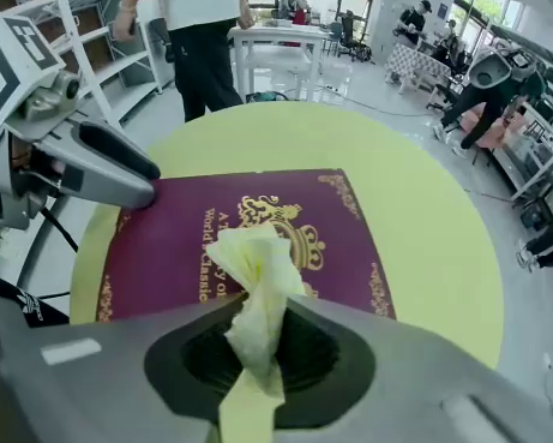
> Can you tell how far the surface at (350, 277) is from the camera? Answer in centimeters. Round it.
approximately 13 centimeters
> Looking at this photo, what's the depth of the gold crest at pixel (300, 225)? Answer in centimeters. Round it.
approximately 14 centimeters
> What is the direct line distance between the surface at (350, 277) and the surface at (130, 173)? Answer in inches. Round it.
approximately 8 inches
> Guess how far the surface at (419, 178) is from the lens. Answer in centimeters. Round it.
approximately 25 centimeters
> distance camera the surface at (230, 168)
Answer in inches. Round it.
approximately 9 inches
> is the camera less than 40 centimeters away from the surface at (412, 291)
yes
